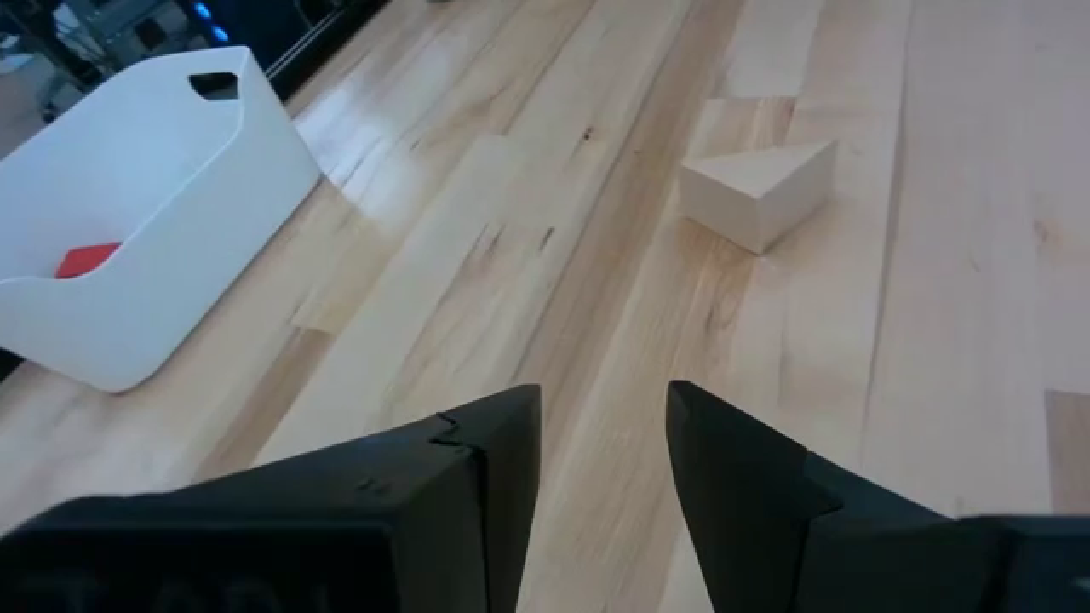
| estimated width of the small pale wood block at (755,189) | 3.6 cm |
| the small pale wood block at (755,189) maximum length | 5.6 cm |
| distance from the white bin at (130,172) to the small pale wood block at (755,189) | 40.2 cm |
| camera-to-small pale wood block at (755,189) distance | 19.8 cm |
